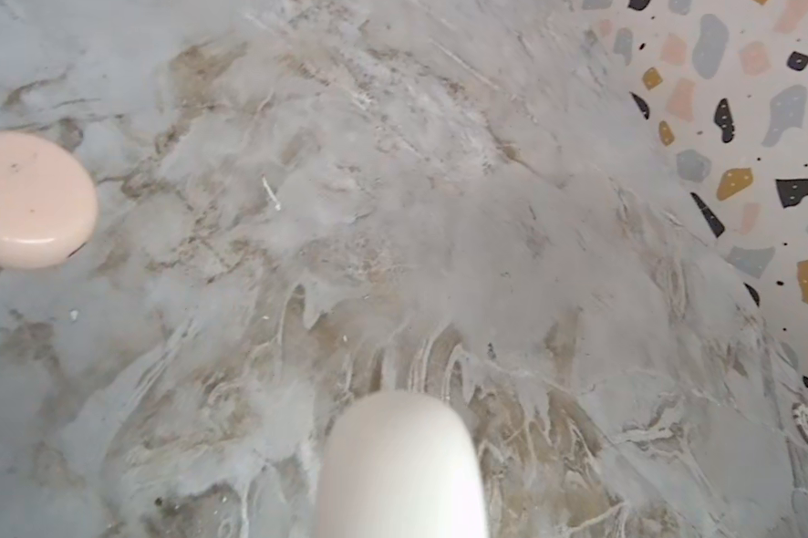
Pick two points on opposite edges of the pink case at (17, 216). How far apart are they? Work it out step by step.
True span ≈ 4.8 cm
Opposite edges: (17, 130), (17, 269)
Span in the image = 269 - 130 = 139 px
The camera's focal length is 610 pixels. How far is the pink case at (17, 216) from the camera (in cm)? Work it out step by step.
Depth = focal length * true span / span in the image = 610 * 4.8 / 139 = 21.1 cm
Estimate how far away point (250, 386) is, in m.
0.252
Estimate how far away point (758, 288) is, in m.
0.667
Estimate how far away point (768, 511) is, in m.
0.444
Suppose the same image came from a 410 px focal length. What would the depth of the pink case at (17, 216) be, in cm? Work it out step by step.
Depth = focal length * true span / span in the image = 410 * 4.8 / 139 = 14.2 cm
